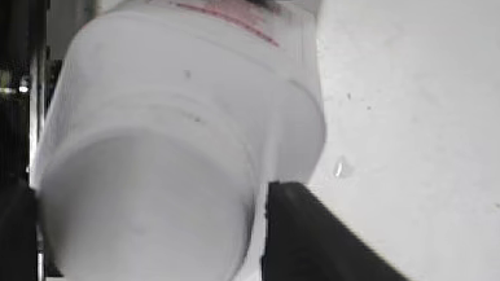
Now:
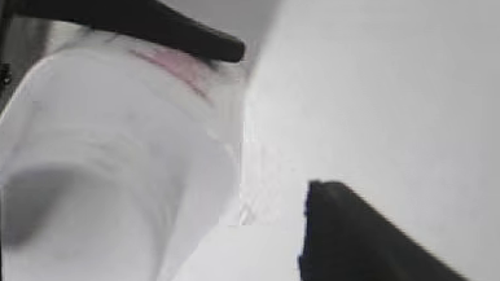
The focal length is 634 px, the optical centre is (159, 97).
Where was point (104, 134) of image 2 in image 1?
[161, 94]
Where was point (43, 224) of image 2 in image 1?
[113, 205]
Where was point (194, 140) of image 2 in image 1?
[265, 84]
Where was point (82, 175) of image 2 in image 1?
[144, 142]
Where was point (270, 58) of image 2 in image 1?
out of view
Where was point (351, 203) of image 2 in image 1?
on the gripper
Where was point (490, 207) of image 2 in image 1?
out of view
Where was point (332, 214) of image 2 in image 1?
on the gripper
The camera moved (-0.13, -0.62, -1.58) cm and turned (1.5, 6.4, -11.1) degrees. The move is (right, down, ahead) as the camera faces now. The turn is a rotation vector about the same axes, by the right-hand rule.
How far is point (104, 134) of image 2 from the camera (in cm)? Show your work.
Same point in image 1: (161, 94)
Lens distortion: small
Corrected for the turn = (161, 94) rotated by (-1.5, -6.4, 11.1) degrees = (89, 104)
Disparity in y = 104 − 134 = -30 px
Pixels from centre = 104 − 97 = 7 px
Depth = (focal length × move down − pixels from centre × move ahead) ÷ disparity = (634 × (-0.62) − 7 × (-1.58)) ÷ (-30) = (-393.08 − (-11.06)) ÷ (-30) = -382.02 ÷ (-30) = 12.7 cm
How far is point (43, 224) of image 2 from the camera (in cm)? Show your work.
Same point in image 1: (113, 205)
Lens distortion: small
Corrected for the turn = (113, 205) rotated by (-1.5, -6.4, 11.1) degrees = (19, 206)
Disparity in x = 19 − 43 = -24 px
Pixels from centre = 19 − 159 = -140 px
Depth = (focal length × move right − pixels from centre × move ahead) ÷ disparity = (634 × (-0.13) − (-140) × (-1.58)) ÷ (-24) = (-82.42 − 221.2) ÷ (-24) = -303.62 ÷ (-24) = 12.7 cm
